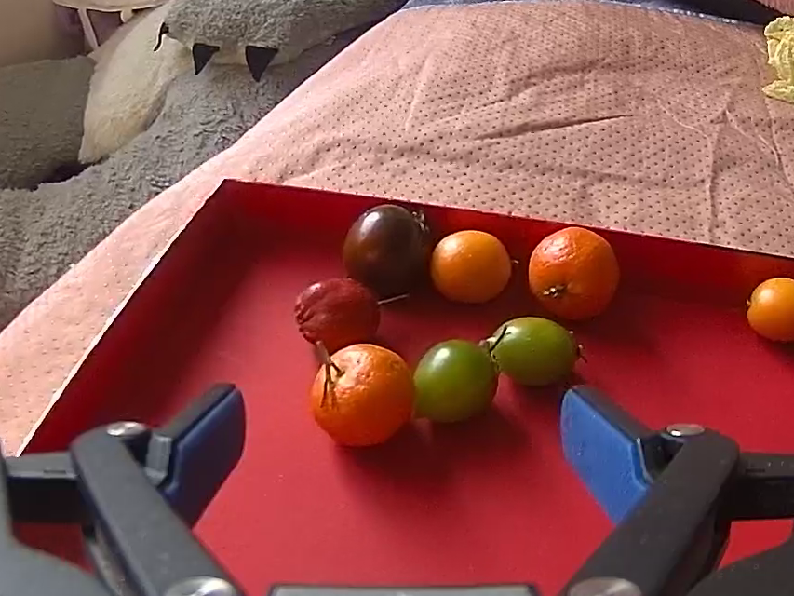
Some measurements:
1. Starting at the tangerine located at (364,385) in the picture, would you move down or up to reach the grey plush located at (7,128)?
up
2. Which 3D move takes the red tray located at (477,502) to the tangerine located at (364,385), stated as camera left/right, up/down and forward/back distances? Answer in cm.
left by 4.0, up by 4.4, forward by 0.2
3. To be at the grey plush, must the tangerine go farther from the camera or closer to it?
farther
